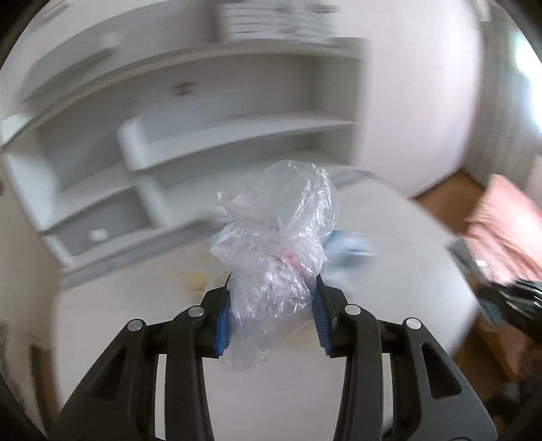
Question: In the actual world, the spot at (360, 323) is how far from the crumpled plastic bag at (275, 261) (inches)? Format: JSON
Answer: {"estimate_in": 2}

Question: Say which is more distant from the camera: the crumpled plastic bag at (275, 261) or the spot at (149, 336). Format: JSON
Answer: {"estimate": "crumpled plastic bag at (275, 261)"}

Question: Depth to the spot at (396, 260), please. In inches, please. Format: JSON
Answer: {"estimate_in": 12}

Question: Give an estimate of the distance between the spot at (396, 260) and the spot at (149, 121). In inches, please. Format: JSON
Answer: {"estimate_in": 22}

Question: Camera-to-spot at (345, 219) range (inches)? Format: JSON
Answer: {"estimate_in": 15}

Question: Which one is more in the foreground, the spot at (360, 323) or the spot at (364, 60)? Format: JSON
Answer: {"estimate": "spot at (360, 323)"}

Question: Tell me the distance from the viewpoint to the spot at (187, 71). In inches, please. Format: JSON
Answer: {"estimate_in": 13}

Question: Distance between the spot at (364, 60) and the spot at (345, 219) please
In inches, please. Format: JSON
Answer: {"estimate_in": 15}

